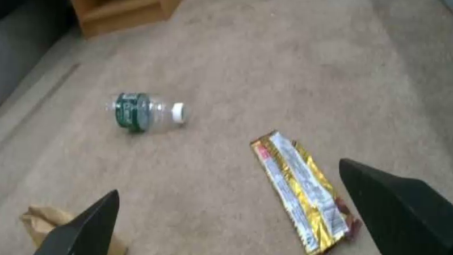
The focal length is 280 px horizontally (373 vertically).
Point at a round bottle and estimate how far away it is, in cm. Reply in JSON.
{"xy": [146, 113], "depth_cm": 57.6}
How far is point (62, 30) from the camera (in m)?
1.317
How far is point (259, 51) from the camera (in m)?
0.701
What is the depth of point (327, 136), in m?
0.452
